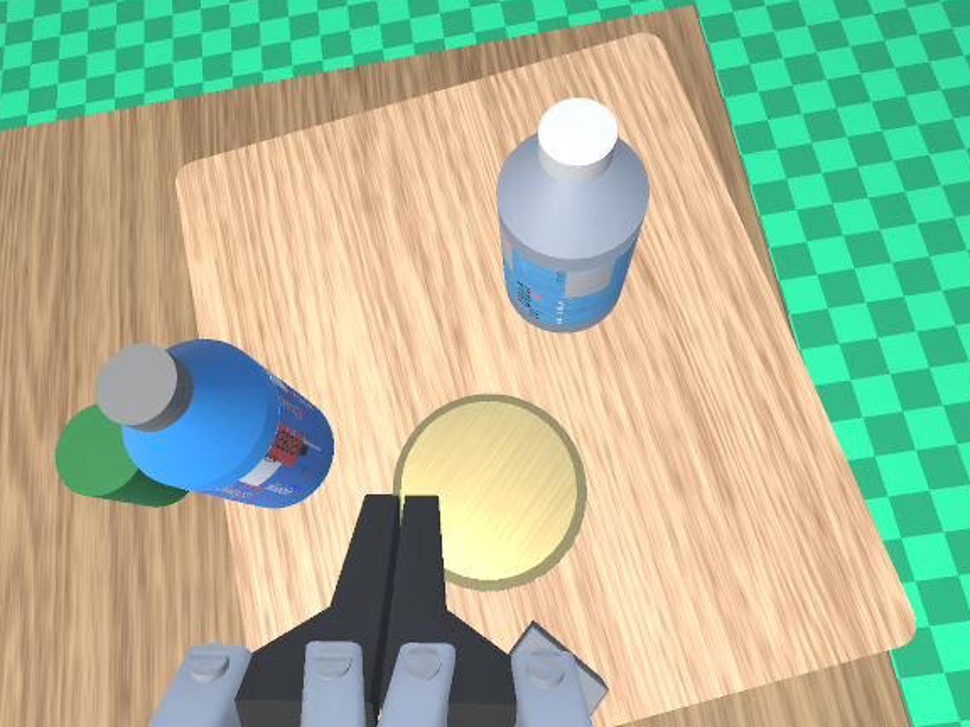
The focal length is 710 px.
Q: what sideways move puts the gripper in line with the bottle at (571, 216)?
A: Right: 5.2 cm
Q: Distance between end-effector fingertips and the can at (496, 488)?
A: About 15.0 cm
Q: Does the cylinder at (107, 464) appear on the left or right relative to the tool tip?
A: Left
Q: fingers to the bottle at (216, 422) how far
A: About 17.6 cm
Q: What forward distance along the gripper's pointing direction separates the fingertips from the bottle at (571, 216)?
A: About 19.0 cm
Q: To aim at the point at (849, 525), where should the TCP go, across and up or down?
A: Right: 20.0 cm; down: 17.0 cm
